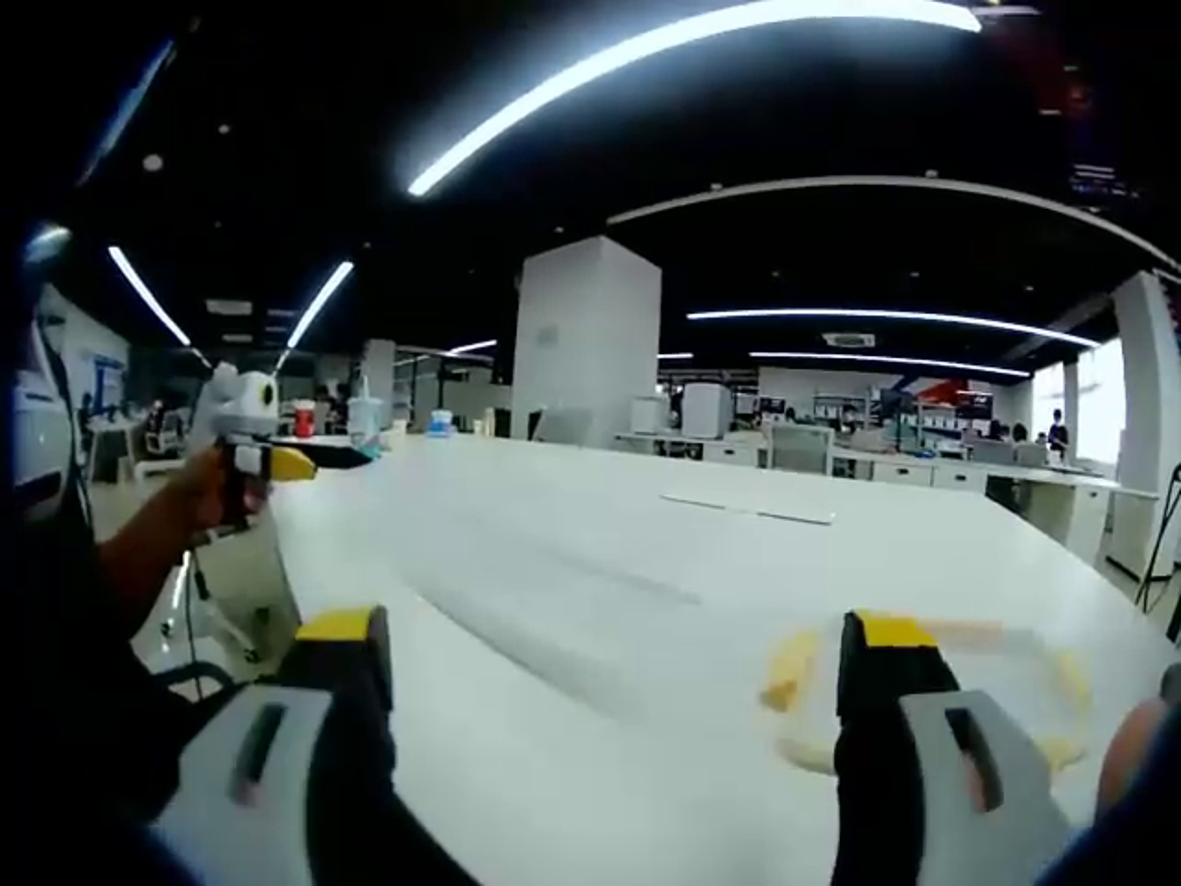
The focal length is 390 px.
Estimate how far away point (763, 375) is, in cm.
583.8
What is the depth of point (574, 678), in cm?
18.4
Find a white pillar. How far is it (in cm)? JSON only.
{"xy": [587, 318], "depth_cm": 336.7}
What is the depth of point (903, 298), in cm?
351.5
